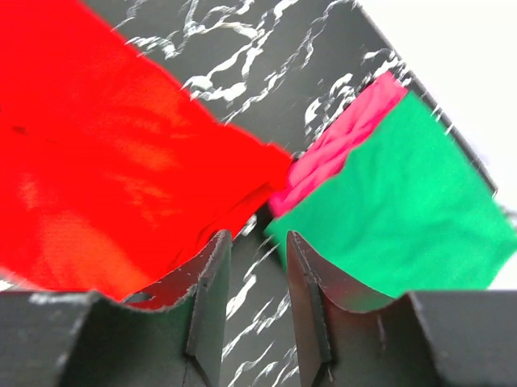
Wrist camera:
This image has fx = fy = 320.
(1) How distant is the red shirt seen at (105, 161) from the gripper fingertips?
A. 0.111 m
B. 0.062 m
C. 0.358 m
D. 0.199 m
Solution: D
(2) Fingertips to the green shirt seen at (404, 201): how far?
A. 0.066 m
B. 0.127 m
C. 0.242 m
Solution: C
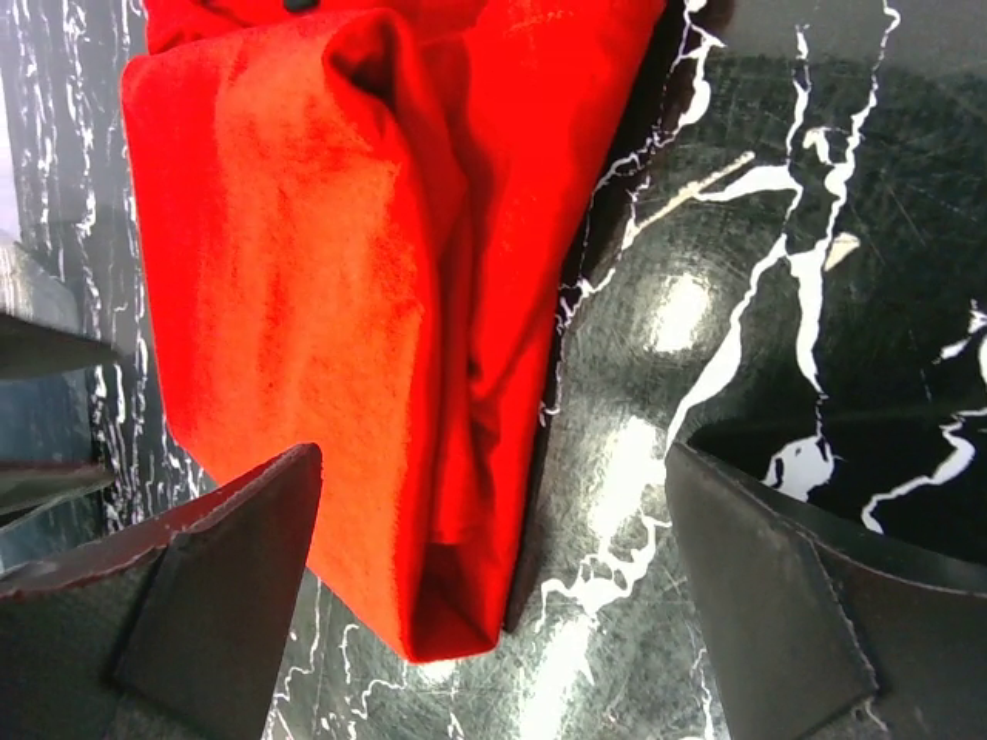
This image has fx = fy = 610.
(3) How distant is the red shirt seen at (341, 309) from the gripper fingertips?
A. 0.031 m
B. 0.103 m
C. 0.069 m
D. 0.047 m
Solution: C
